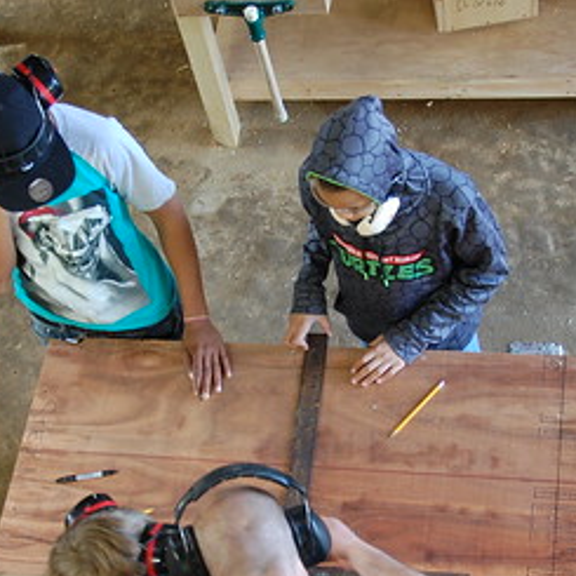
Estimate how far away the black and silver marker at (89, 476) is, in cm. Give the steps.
Opposite edges: (55, 481), (117, 472)
Real size across the view ≈ 15.0 cm
Size in the image = sqrt((117 - 55)^2 + (481 - 472)^2) = 63 px
Focal length ≈ 1030 px
Depth = focal length * real size / size in the image = 1030 * 15.0 / 63 = 245.2 cm
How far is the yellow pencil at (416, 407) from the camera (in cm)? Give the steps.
Opposite edges: (445, 380), (390, 437)
Real size across the view ≈ 18.7 cm
Size in the image = sqrt((445 - 390)^2 + (437 - 380)^2) = 79 px
Depth = focal length * real size / size in the image = 1030 * 18.7 / 79 = 243.8 cm
